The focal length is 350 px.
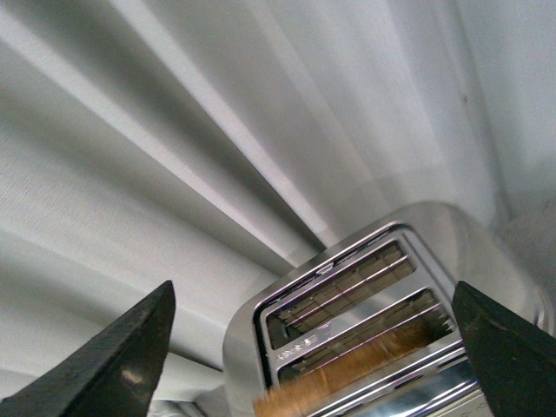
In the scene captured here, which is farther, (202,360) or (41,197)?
(202,360)

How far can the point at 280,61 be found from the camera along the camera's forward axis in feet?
1.023

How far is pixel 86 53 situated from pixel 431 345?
313mm

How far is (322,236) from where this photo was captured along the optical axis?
1.263 feet

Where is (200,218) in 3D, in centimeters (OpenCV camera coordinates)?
(-8.1, 0.6, 35.8)

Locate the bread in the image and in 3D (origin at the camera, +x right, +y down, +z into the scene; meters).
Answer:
(366, 365), at (0.062, 0.107, 0.242)

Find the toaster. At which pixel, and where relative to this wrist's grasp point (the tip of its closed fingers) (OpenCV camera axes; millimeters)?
(261,347), offset (-23, 95, 201)

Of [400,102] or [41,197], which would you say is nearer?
[41,197]

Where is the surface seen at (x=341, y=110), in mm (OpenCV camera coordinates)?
(64, -104, 351)

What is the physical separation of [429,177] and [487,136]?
0.093m

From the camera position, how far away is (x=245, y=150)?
0.315m

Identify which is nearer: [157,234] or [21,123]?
[21,123]

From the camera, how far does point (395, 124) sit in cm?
34.3

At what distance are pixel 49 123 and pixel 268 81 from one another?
18.1 cm

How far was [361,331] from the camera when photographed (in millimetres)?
261

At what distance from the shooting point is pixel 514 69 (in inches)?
13.35

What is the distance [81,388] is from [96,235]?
270mm

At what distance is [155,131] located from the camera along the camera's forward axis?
0.279 meters

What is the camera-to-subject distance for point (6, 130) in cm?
25.3
